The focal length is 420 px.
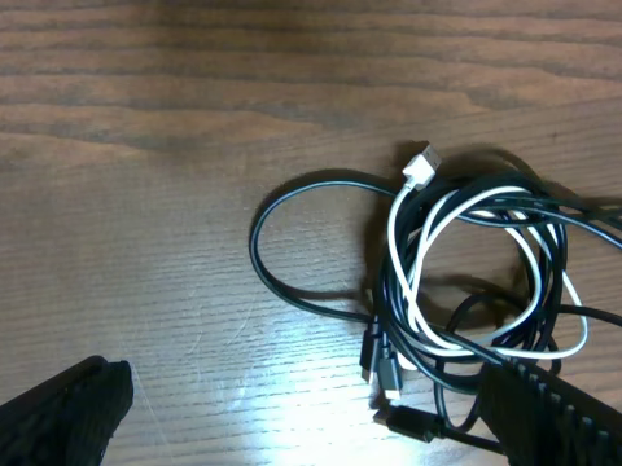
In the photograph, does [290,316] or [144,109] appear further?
[290,316]

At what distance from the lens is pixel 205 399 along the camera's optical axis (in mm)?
230

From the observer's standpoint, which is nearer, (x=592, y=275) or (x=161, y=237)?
(x=161, y=237)

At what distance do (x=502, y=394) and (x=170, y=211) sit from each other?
174 millimetres

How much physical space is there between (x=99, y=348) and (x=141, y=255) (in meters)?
0.06

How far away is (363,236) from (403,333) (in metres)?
0.06

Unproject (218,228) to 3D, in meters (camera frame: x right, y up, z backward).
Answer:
(-0.048, 0.002, -0.216)

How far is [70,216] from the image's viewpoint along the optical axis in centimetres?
20.7

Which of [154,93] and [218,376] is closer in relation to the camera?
[154,93]

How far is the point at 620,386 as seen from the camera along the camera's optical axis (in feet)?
0.85

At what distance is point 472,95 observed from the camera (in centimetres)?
22.1

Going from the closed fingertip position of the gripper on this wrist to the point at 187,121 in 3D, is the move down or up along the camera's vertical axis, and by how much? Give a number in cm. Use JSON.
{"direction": "up", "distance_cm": 8.9}

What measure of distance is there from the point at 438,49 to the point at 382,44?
0.096 ft

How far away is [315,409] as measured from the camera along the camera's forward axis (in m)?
0.24

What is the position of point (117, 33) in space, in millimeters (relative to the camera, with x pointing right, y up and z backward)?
(-92, 95, -197)

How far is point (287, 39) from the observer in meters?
0.21

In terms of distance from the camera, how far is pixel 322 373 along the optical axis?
23.5 cm

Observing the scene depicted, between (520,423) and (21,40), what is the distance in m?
0.24

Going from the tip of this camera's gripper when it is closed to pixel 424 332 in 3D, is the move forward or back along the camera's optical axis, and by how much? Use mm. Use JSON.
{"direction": "forward", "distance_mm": 102}

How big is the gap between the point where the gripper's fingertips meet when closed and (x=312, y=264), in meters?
0.13

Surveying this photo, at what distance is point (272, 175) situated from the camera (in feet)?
0.71

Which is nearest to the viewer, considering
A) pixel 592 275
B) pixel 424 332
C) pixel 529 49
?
pixel 424 332

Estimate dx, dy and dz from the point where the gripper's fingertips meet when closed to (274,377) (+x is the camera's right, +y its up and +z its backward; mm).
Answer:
(-19, -46, -137)

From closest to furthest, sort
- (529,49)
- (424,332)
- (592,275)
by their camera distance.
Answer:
1. (424,332)
2. (529,49)
3. (592,275)

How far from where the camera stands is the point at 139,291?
217 millimetres

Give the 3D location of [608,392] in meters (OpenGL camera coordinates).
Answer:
(0.184, -0.099, -0.259)

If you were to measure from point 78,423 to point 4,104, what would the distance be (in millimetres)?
187
